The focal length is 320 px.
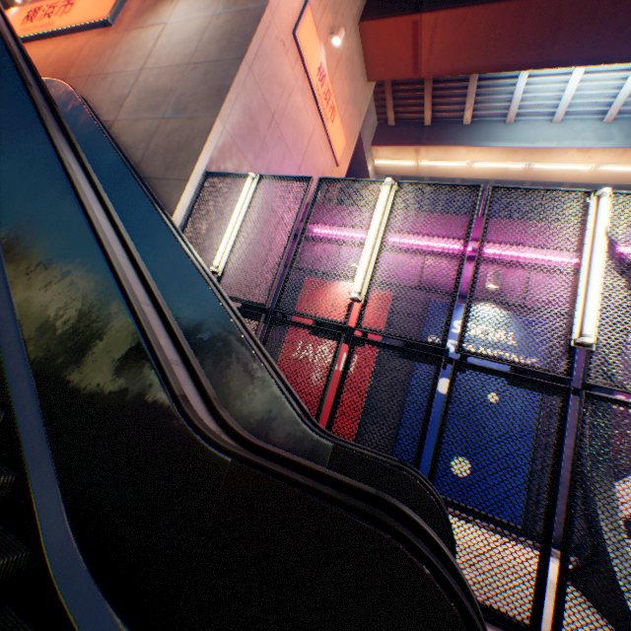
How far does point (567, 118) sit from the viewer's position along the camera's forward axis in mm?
13344

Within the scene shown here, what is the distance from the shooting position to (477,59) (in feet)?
35.9

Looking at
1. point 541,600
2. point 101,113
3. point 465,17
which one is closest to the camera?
point 541,600

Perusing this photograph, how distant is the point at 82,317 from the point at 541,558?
4487mm

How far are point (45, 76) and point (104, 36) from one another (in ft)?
7.06

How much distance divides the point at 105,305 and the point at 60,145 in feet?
6.75

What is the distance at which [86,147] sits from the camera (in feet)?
21.0

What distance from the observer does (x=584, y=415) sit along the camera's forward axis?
3264mm

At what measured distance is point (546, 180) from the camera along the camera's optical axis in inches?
584

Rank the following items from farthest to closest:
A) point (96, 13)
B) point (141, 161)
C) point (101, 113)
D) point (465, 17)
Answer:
point (465, 17) > point (96, 13) > point (101, 113) > point (141, 161)

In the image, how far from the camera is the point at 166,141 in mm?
6492

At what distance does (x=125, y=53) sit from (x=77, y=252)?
916cm

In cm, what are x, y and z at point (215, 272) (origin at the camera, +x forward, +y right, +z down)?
(527, -167, -72)

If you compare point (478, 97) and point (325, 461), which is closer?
point (325, 461)

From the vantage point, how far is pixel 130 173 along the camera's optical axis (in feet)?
18.7

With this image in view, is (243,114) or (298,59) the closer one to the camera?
(243,114)

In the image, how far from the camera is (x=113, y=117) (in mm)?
7387

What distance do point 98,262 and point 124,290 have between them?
1.27ft

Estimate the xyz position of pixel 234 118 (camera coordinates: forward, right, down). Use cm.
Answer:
(660, -170, -411)

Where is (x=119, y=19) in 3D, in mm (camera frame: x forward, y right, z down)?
(8859, -5496, -8320)

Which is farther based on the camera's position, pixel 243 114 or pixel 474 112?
pixel 474 112

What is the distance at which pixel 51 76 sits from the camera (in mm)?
9094

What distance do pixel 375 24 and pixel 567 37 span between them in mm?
5983
